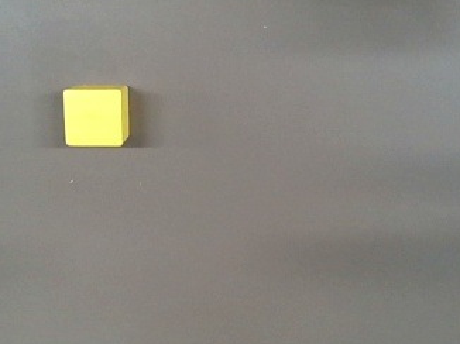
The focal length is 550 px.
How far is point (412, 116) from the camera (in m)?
0.51
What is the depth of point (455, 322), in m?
0.56
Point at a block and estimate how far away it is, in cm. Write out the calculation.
Location: (98, 109)
Edges: (64, 115), (129, 115)
Size in pixels = 129 - 64 = 65 px
True size: about 5.6 cm
Distance = focal length * true size / size in pixels = 550 * 5.6 / 65 = 47.4 cm
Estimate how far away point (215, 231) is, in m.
0.54
